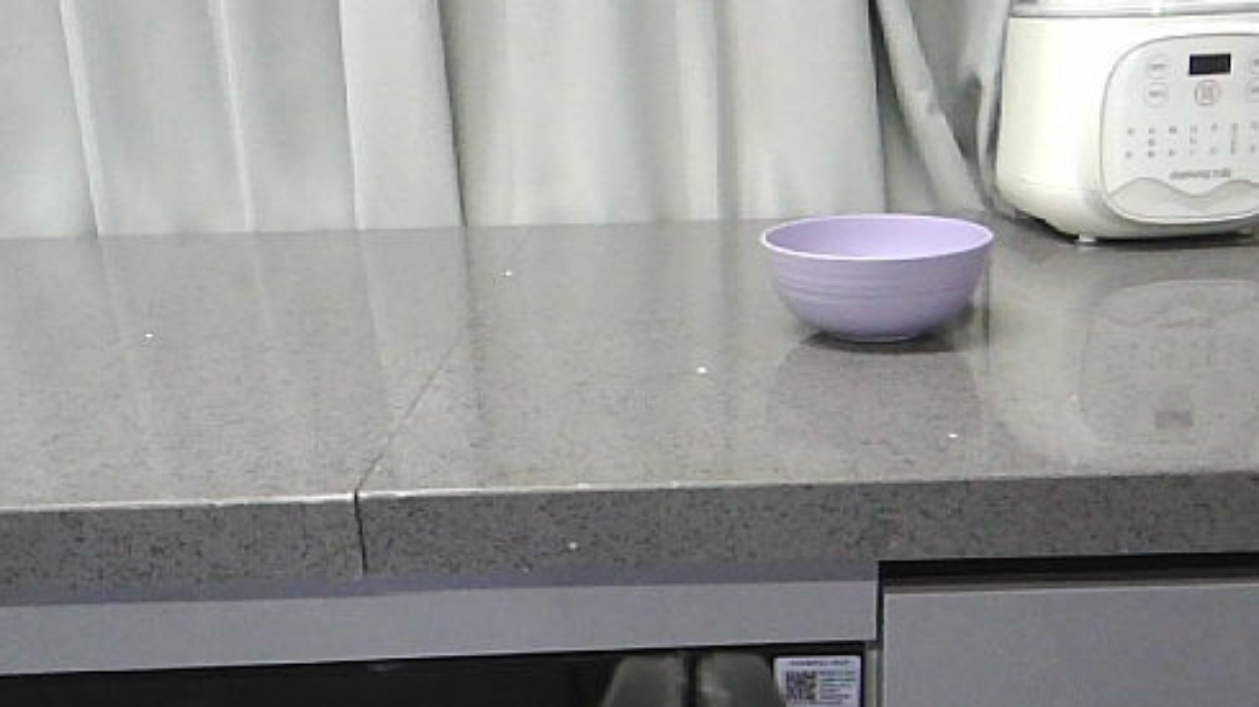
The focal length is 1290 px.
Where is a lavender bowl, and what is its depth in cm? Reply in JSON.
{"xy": [864, 278], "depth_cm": 70.0}
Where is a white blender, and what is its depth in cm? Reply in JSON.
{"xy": [1154, 73], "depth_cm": 91.4}
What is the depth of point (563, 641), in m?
0.59
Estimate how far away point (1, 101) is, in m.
1.13
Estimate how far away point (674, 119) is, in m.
1.15
